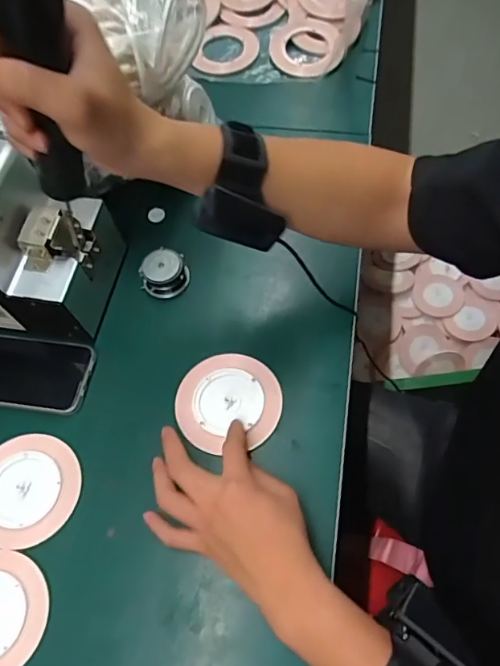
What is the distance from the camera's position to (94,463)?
1.515 feet

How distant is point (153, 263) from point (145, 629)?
1.132ft

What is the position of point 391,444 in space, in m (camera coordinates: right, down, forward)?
(0.176, 0.140, 0.592)

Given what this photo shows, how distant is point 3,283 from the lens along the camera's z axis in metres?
0.450

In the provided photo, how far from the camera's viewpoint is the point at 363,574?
61.7 centimetres

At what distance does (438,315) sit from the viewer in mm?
967

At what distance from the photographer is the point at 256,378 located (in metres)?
0.477

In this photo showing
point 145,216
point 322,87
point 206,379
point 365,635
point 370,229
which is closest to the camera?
point 365,635

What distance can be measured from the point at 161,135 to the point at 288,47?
454mm

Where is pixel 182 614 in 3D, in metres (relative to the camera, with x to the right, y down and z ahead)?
(-0.056, 0.234, 0.393)

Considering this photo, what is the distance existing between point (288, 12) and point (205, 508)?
70.4 centimetres

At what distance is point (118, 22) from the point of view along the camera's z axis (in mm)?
479

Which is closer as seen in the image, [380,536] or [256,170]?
[256,170]

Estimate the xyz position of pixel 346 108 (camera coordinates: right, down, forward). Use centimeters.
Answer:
(12.7, -29.0, 64.5)

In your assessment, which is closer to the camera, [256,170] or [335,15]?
[256,170]

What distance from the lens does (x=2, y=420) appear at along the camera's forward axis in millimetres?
486

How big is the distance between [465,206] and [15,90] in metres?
0.282

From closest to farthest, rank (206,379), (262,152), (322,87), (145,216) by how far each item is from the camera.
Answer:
(262,152)
(206,379)
(145,216)
(322,87)

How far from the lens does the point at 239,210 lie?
14.55 inches

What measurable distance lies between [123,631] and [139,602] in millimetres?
24

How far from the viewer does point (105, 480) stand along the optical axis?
453mm

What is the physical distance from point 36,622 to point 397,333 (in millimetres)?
788

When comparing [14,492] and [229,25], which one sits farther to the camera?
[229,25]
